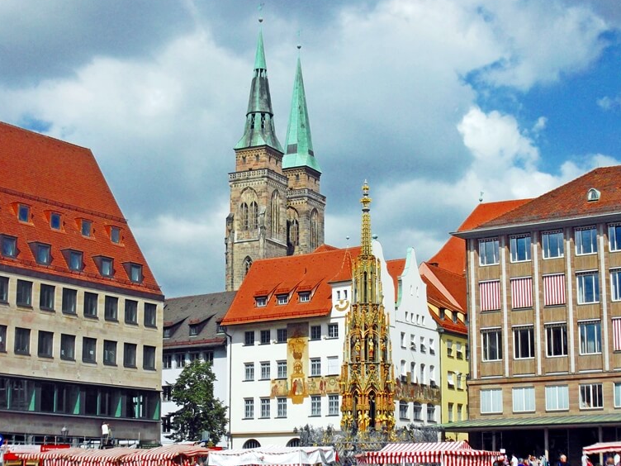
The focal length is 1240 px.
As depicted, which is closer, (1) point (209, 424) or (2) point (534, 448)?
(2) point (534, 448)

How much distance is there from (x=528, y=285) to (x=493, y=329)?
10.3 ft

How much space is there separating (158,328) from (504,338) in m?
21.2

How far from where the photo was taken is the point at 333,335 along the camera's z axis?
79.5 metres

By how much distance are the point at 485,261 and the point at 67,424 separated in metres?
24.7

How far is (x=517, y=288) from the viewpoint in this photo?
67686 millimetres

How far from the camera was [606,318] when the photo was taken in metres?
64.3

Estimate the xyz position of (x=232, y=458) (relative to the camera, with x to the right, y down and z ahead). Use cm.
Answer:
(-251, 727, 3995)

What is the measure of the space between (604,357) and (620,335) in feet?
4.53

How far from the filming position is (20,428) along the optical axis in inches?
2558

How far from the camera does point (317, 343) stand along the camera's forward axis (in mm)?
79909

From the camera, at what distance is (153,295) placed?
75.5 meters

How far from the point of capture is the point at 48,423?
6665 cm

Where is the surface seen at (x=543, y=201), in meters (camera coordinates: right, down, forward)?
(13.05, -1.78, 69.39)

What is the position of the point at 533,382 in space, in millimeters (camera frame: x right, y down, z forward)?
(11936, 8009, 66226)

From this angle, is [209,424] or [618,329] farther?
[209,424]

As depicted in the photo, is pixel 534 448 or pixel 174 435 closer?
pixel 534 448

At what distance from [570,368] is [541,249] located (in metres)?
6.62

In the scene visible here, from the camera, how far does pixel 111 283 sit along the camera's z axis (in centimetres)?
7242

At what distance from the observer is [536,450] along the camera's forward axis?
6590cm

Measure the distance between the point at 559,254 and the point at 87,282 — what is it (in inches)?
1041
